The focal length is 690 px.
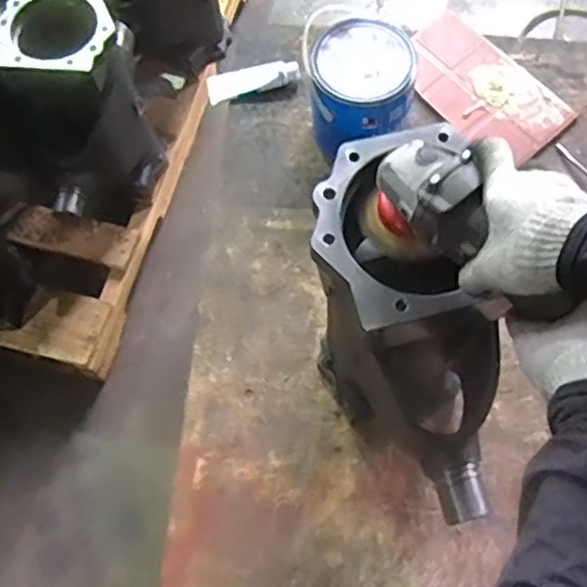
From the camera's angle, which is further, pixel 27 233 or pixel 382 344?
pixel 27 233

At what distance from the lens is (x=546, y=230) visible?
0.43m

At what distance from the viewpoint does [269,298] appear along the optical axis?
1007 millimetres

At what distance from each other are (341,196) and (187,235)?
1.06 meters

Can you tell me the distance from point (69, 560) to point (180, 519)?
1.949 feet

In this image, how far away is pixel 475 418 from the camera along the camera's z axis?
2.239ft

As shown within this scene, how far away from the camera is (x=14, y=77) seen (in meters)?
1.16

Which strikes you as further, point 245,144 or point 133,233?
point 133,233

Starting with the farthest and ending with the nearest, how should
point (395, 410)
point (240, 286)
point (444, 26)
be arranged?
point (444, 26) > point (240, 286) > point (395, 410)

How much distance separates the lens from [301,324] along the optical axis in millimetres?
991

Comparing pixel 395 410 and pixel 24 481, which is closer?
pixel 395 410

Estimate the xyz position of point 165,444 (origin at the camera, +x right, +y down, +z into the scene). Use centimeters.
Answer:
(-25.7, 30.6, 141.9)

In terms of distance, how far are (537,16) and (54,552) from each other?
173.5 cm

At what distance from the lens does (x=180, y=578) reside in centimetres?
87.1

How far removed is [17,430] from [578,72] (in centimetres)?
123.9

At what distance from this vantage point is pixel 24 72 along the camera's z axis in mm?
1146

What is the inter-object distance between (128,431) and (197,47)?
0.84 m

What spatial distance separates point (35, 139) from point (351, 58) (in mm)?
619

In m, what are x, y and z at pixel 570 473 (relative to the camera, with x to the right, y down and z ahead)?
(0.159, 0.104, 0.384)

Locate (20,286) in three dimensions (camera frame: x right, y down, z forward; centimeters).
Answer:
(-52.7, -1.3, 138.3)

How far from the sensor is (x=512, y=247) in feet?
1.46

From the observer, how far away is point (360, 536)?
87.1 cm

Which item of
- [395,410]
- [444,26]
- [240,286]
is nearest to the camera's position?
[395,410]
